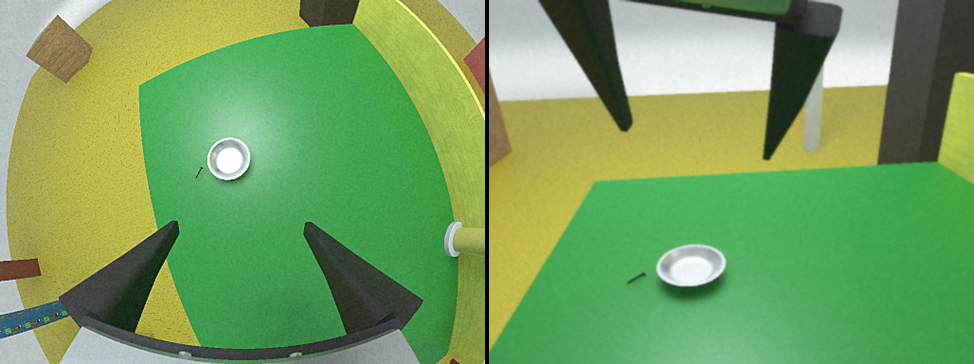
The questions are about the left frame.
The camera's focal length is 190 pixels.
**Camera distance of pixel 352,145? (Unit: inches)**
~13.7 inches

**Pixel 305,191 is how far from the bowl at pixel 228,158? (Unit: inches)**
~6.3 inches

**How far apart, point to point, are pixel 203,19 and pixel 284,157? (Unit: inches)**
~68.1 inches

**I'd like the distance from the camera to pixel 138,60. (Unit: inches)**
~51.5 inches

